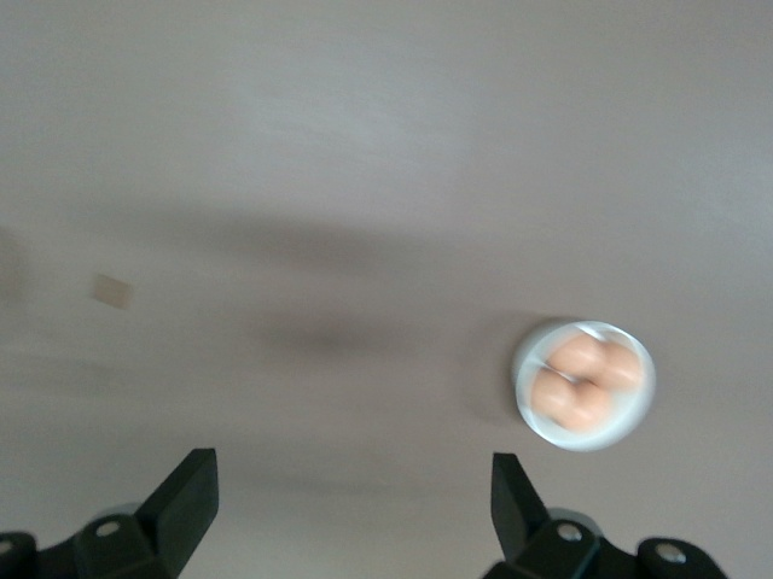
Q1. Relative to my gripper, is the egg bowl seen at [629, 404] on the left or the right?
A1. My answer: right.

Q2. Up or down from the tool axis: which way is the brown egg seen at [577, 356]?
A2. It's down.

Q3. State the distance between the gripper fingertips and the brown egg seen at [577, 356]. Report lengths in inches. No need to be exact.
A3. It measures 11 in.

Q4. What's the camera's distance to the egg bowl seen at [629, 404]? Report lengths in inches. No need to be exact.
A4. Its depth is about 17 in.

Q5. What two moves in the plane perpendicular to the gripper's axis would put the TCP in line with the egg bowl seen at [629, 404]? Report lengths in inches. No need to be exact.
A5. Move the gripper 9 in to the right and 3 in down.

